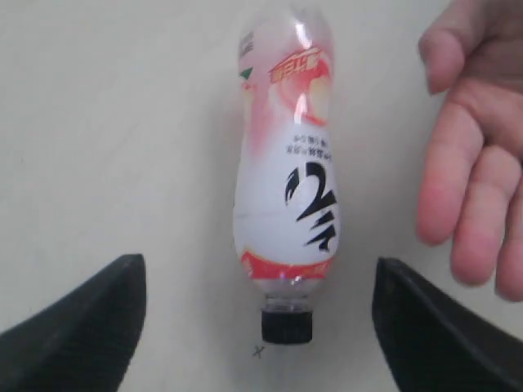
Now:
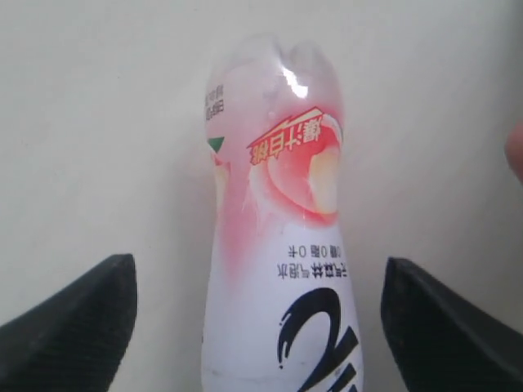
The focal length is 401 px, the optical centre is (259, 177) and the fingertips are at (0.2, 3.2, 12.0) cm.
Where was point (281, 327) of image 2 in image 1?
[287, 182]
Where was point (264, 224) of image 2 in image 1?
[278, 122]
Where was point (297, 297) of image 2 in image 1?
[298, 165]
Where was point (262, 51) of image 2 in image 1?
[281, 10]
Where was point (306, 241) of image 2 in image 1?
[305, 133]
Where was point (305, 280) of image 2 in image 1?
[303, 156]
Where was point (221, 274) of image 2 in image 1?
[248, 156]
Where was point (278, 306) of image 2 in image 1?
[285, 170]
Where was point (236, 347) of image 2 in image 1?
[258, 196]
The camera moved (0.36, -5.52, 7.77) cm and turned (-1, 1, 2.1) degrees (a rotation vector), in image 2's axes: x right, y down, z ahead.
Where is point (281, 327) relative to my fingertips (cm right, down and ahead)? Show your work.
Match in image 1: (287, 182)
Lens distortion: small
With the camera's turn undone = (287, 182) rotated by (1, -1, -2.1) degrees = (280, 174)
Parallax in y = 174 - 327 = -153 px
Pixels from centre = 174 - 177 = -3 px
Depth = (focal length * move down - pixels from centre * move ahead) / parallax = (401 * (-5.52) - (-3) * 7.77) / (-153) = (-2213.52 - (-23.31)) / (-153) = -2190.21 / (-153) = 14.3 cm
Right of the camera = (x - centre x) * depth / focal length = (281 - 259) * 14.3 / 401 = 0.8 cm
Down from the camera = (y - centre y) * depth / focal length = (327 - 177) * 14.3 / 401 = 5.3 cm
Offset = (right, down, depth) - fingertips = (0.8, 5.3, 14.3) - (0.2, 3.2, 12.0) = (0.6, 2.1, 2.3) cm
Between the fingers? no
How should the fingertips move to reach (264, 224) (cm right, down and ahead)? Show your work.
Match in image 1: (278, 122)
Lens distortion: small
With the camera's turn undone = (278, 122) rotated by (1, -1, -2.1) degrees = (269, 114)
Parallax in y = 114 - 224 = -110 px
Pixels from centre = 114 - 177 = -63 px
Depth = (focal length * move down - pixels from centre * move ahead) / parallax = (401 * (-5.52) - (-63) * 7.77) / (-110) = (-2213.52 - (-489.51)) / (-110) = -1724.01 / (-110) = 15.7 cm
Right of the camera = (x - centre x) * depth / focal length = (264 - 259) * 15.7 / 401 = 0.2 cm
Down from the camera = (y - centre y) * depth / focal length = (224 - 177) * 15.7 / 401 = 1.8 cm
Offset = (right, down, depth) - fingertips = (0.2, 1.8, 15.7) - (0.2, 3.2, 12.0) = (0.0, -1.4, 3.7) cm
Between the fingers? no
